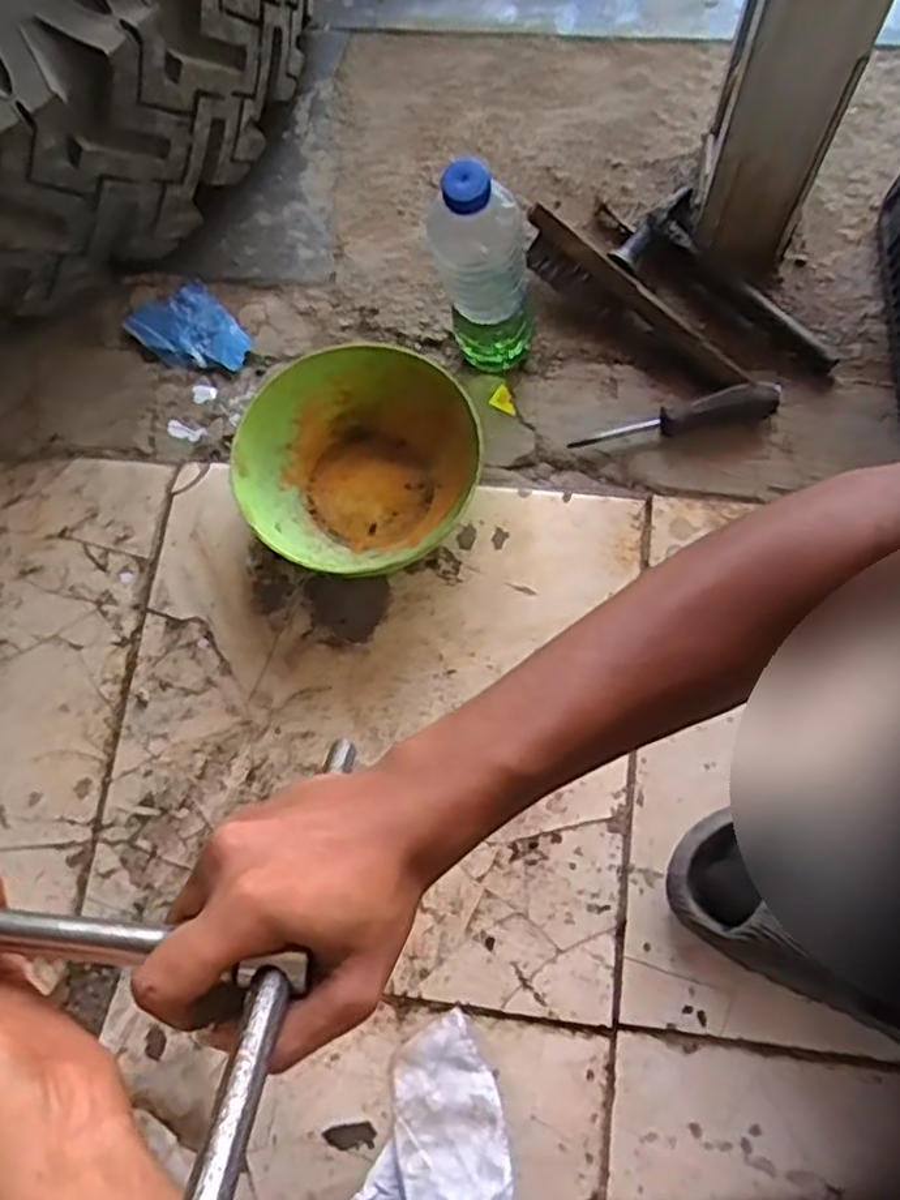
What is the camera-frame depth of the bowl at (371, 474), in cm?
68.2
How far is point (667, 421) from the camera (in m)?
0.690
